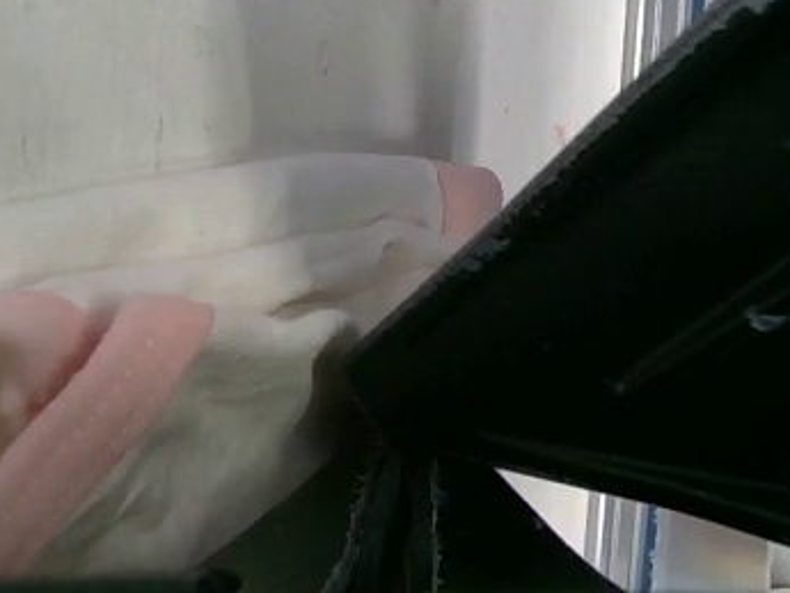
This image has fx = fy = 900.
left or right of the gripper, the fabric at pixel (x=67, y=362)? Reply in plain English. Horizontally, the fabric at pixel (x=67, y=362) is offset from the gripper to the left.
